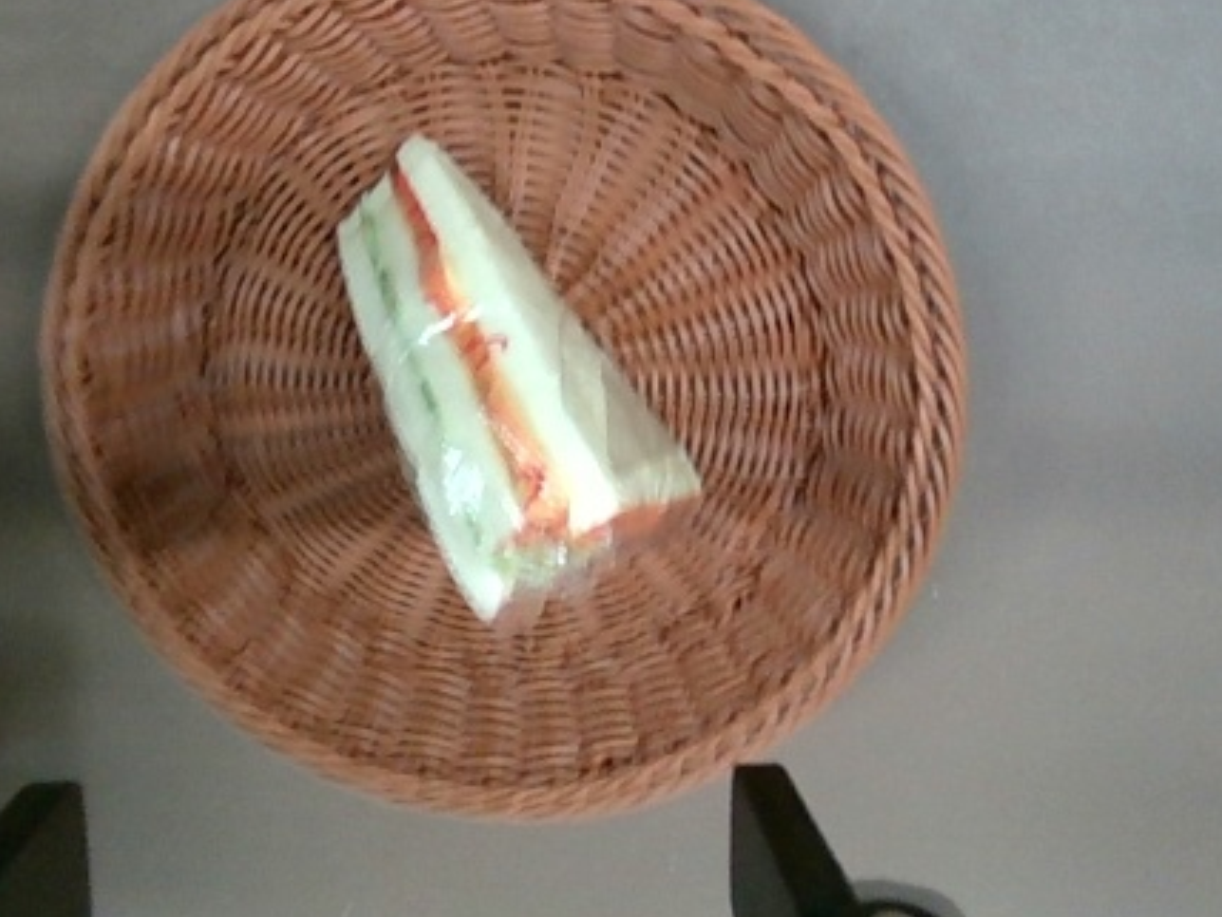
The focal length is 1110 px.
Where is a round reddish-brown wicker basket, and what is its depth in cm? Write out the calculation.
Position in the image: (169, 126)
Opposite edges: (44, 370), (964, 370)
Apparent size = 964 - 44 = 920 px
Physical size: about 28.9 cm
Depth = focal length * physical size / apparent size = 1110 * 28.9 / 920 = 34.9 cm
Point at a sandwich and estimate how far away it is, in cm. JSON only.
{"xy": [499, 383], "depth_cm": 29.3}
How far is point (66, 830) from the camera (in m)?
0.137
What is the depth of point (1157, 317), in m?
0.386
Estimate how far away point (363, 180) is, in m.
0.369
